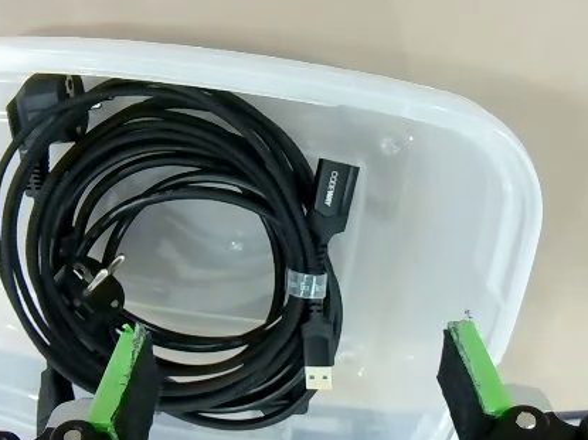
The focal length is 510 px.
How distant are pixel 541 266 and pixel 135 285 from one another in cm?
24.7

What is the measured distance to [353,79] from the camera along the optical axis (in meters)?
0.152

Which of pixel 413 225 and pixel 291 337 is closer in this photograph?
pixel 291 337

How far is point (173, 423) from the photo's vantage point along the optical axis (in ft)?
0.859

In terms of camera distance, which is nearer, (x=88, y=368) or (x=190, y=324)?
(x=88, y=368)

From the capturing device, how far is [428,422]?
21.2 cm

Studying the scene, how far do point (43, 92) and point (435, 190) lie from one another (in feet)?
0.682

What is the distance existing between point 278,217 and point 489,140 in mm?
103

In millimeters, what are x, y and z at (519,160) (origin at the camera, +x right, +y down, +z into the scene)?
(73, -19, 155)

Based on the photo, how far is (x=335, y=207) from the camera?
0.713 feet

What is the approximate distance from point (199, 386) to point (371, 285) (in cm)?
11.4

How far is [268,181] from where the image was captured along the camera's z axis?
222 mm

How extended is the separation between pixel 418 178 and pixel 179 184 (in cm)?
12.6

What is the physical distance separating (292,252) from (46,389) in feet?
0.502

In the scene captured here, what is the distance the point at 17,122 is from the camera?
0.718 feet

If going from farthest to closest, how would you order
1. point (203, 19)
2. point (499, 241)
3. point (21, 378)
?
point (21, 378), point (203, 19), point (499, 241)

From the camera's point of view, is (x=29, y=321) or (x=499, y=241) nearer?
(x=499, y=241)

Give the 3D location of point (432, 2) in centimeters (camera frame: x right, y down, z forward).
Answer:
(7.0, -11.0, 23.6)

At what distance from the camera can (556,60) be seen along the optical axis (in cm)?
24.3

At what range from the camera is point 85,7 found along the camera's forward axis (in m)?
0.245

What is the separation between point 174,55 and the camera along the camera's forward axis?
15.1cm

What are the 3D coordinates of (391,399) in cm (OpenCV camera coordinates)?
(6.6, 12.3, 33.2)

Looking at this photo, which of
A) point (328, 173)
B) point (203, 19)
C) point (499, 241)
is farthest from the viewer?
point (203, 19)
